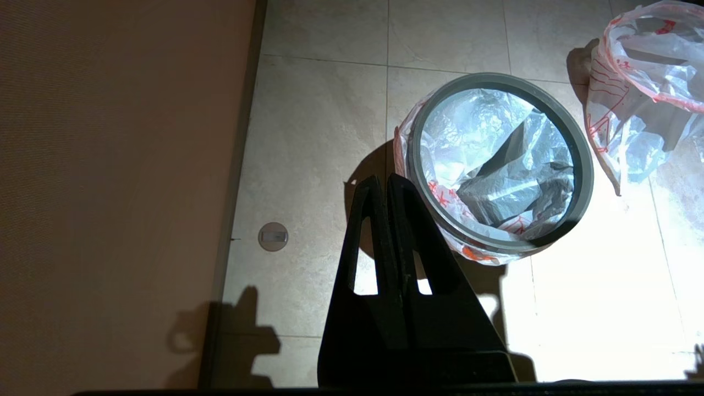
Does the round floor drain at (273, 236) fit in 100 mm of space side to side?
Yep.
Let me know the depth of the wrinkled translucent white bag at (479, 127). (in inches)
21.2
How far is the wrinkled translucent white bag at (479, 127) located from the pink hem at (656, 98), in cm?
45.1
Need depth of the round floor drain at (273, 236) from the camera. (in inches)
27.6
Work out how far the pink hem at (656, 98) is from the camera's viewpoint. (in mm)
699
